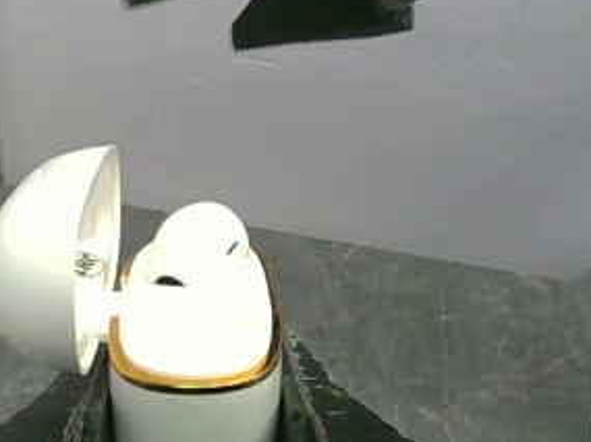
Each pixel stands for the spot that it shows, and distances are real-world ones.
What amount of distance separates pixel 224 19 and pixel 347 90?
145 millimetres

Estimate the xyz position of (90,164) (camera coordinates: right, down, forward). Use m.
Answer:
(-0.027, -0.007, 0.106)

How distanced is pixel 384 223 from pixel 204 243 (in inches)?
29.40

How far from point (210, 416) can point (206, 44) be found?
0.79m

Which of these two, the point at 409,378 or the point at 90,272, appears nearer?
the point at 90,272

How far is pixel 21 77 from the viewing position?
0.94m

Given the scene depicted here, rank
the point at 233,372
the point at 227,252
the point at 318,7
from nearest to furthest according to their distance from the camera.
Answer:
the point at 233,372, the point at 227,252, the point at 318,7

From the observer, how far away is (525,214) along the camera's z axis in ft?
2.66

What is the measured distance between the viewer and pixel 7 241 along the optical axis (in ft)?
0.31

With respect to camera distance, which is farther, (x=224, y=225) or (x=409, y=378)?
(x=409, y=378)

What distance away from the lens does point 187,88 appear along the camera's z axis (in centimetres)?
87.6

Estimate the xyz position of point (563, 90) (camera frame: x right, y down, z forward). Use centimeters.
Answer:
(23.7, -11.6, 75.7)

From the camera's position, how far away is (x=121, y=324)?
0.10 m

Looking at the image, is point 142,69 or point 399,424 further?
point 142,69

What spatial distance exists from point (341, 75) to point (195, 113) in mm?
168

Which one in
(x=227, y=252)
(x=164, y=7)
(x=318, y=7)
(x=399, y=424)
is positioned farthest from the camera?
(x=164, y=7)

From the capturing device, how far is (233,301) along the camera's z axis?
0.11m

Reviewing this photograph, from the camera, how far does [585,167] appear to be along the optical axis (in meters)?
0.78

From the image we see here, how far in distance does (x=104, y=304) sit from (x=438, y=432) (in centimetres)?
50.1

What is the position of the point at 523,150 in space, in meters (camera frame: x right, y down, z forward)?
(0.211, -0.066, 0.788)

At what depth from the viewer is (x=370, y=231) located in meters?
0.87

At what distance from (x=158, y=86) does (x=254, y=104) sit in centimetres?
11.3

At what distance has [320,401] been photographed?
0.11 meters
